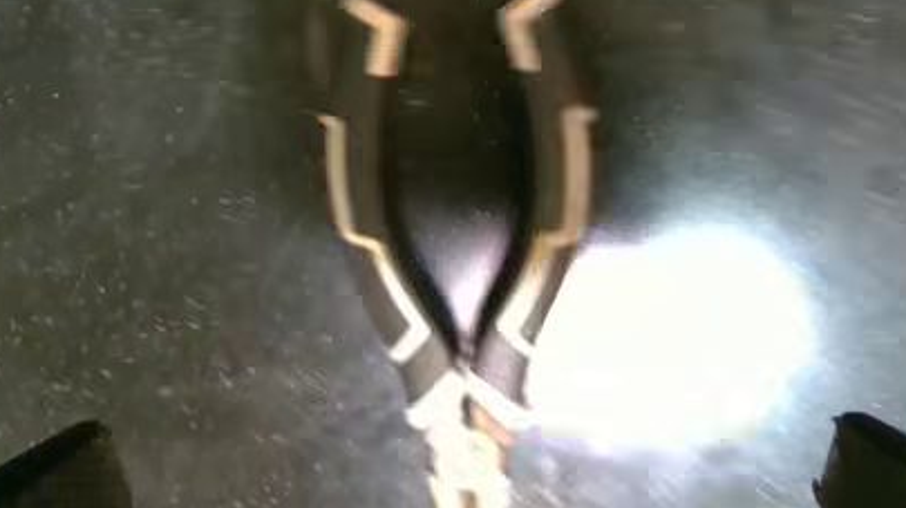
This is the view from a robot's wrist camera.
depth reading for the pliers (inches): 6.5
